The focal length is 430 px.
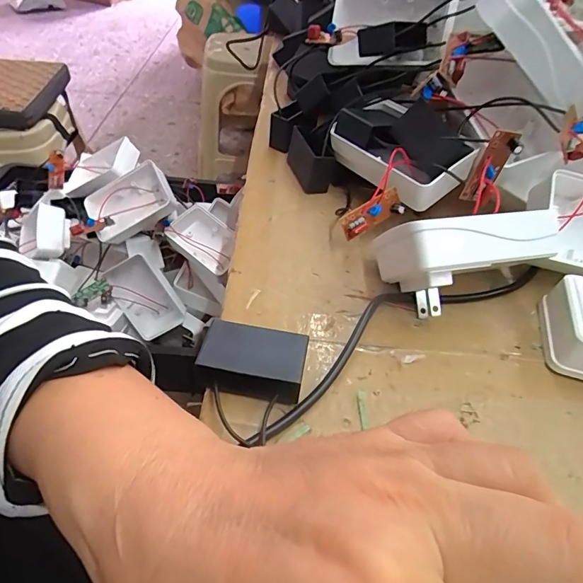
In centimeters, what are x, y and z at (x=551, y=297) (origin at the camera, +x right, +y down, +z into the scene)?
(15.0, 0.3, 25.0)

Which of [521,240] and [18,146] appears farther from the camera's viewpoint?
[18,146]

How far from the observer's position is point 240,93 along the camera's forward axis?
189.8 cm

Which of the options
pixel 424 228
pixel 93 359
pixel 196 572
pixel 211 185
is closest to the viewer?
pixel 196 572

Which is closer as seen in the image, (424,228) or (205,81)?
(424,228)

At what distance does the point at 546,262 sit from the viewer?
26.1 cm

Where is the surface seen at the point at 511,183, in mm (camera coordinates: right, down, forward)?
(150, -73, 294)

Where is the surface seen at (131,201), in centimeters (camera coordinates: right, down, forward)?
(-17.9, -10.0, 48.3)

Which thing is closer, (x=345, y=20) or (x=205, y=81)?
(x=345, y=20)

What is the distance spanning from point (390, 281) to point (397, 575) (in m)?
0.185

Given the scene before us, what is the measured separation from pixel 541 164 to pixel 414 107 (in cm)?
9.1

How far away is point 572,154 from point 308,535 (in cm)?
25.6

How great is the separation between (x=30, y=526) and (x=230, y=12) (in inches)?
89.60

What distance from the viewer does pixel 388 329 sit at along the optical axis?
0.774 ft

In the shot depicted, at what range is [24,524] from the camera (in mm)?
301

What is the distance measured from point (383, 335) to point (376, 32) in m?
0.212

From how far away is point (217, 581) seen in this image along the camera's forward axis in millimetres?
96

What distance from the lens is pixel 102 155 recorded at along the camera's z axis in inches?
20.65

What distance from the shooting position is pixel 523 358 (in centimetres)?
23.1

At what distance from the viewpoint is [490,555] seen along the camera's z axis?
9.4cm

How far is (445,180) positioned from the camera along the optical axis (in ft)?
0.873

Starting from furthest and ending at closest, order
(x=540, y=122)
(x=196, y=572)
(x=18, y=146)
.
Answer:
1. (x=18, y=146)
2. (x=540, y=122)
3. (x=196, y=572)
